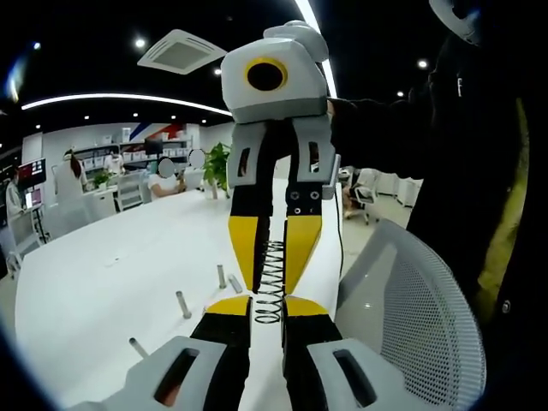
The surface at 406,250 — depth?
a: 10.7 centimeters
b: 21.8 centimeters
Answer: b
Would you say the surface at 163,313 sits under 40 centimeters away from the camera?
a: No
b: Yes
Answer: b
The surface at 342,72 to the surface at 163,313, how far?
a: 414.5 centimeters
b: 253.4 centimeters
Answer: a
depth from camera for the surface at 301,139
a: 4.1 centimeters
b: 7.2 centimeters
c: 12.5 centimeters
d: 21.9 centimeters
Answer: c
please estimate depth for the surface at 149,290
a: 30.9 centimeters
b: 66.4 centimeters
c: 142.3 centimeters
d: 14.4 centimeters
Answer: a
What's the depth of the surface at 185,99 in this frame?
a: 366.0 centimeters
b: 186.8 centimeters
c: 95.4 centimeters
Answer: a
please estimate depth for the surface at 402,279
a: 101.7 centimeters
b: 33.9 centimeters
c: 58.7 centimeters
d: 19.5 centimeters
Answer: d
is the camera less than 140 centimeters away from the surface at 342,72
a: No
b: Yes
Answer: a
